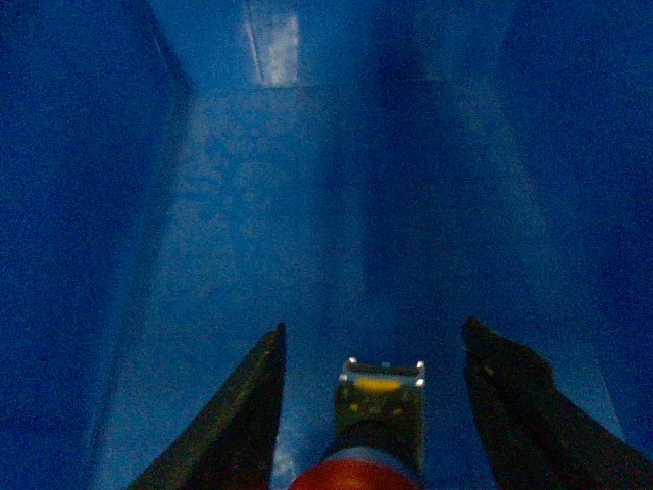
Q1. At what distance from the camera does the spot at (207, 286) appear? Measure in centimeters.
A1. I'd say 29.7 centimeters.

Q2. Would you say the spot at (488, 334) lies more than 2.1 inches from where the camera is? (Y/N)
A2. Y.

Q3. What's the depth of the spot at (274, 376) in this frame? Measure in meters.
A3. Somewhere near 0.089 meters.

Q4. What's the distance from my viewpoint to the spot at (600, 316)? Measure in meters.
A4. 0.249 meters, roughly.

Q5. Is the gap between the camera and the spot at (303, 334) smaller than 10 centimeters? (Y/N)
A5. N.

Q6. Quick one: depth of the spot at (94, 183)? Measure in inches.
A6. Estimated at 10.5 inches.

